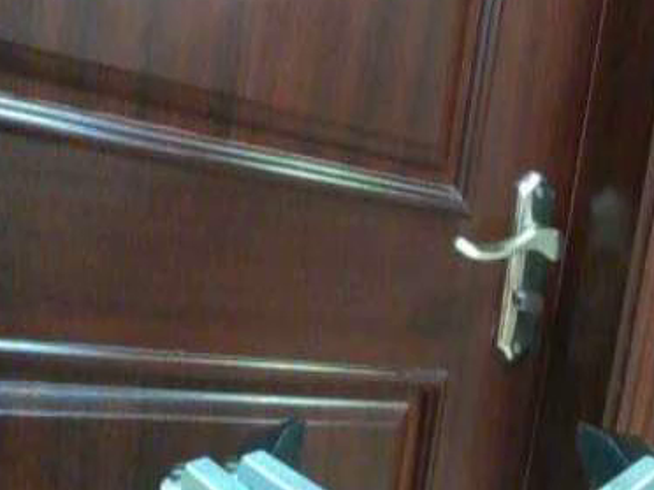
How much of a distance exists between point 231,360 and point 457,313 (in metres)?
0.21

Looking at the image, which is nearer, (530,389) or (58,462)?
(58,462)

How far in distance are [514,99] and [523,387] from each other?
0.719ft

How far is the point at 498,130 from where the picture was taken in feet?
1.72

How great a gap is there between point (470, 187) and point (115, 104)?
0.990 feet

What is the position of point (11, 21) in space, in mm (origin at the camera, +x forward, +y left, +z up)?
(434, 216, 117)

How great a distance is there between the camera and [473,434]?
0.56m

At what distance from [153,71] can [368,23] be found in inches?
6.78

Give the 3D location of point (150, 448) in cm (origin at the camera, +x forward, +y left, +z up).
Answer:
(49.6, 14.3, -12.6)

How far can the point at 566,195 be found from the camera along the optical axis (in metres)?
0.55

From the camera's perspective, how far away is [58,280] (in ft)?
1.52

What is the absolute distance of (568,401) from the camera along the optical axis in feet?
1.72

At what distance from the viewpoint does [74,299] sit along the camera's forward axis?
1.536 ft

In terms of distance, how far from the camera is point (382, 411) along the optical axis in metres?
0.54

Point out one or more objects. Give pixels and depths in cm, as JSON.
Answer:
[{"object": "door", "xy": [196, 83], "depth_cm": 46.4}]

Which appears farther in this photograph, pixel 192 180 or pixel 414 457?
pixel 414 457

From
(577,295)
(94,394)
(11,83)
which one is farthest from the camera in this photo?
(577,295)

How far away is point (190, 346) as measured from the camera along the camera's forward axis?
49.2 centimetres
